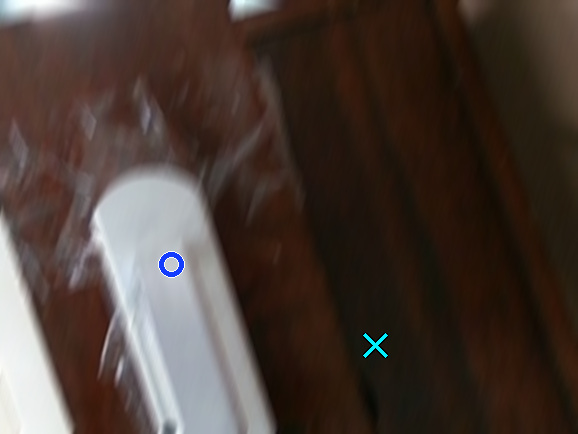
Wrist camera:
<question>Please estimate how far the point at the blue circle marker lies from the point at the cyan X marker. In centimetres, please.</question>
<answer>15.3 cm</answer>
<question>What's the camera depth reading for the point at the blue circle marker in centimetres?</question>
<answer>15.3 cm</answer>
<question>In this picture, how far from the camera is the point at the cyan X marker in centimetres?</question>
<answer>28.4 cm</answer>
